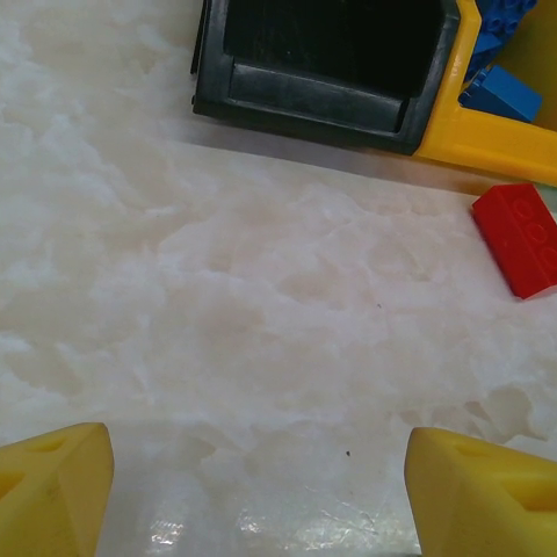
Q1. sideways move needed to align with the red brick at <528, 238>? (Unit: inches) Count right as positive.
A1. +5.8

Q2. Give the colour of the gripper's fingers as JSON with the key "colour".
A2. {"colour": "yellow"}

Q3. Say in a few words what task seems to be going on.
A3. Sorting toy bricks into bins

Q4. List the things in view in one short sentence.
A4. There is a black bin, a yellow bin holding blue bricks, a red brick, and two yellow gripper fingers on a pale marbled surface.

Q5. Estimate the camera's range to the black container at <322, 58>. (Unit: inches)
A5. 11.7

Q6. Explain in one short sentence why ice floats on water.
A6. Ice floats because it is less dense than liquid water.

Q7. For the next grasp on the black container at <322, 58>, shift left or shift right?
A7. right

